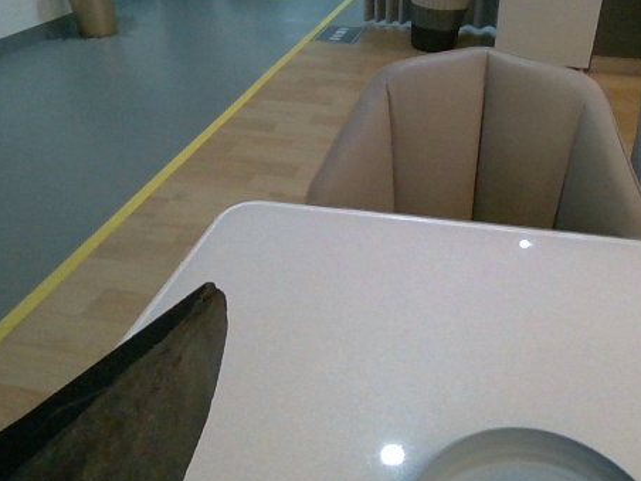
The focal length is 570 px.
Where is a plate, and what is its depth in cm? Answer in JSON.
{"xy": [505, 478], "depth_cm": 44.3}
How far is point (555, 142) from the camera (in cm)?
79.6
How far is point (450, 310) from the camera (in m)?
0.63
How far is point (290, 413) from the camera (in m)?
0.51
